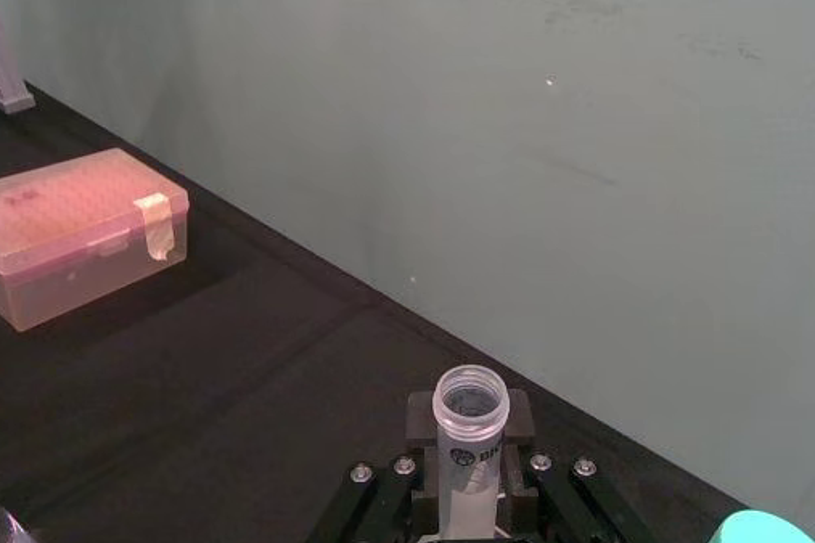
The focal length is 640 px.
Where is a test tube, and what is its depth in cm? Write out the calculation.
Position in the image: (471, 400)
Endpoints: (439, 452), (500, 452)
Size in pixels = 500 - 439 = 61 px
True size ~ 1.4 cm
Distance = focal length * true size / size in pixels = 640 * 1.4 / 61 = 14.7 cm
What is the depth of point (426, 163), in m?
0.82
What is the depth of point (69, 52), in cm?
121.8
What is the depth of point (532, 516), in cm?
13.4
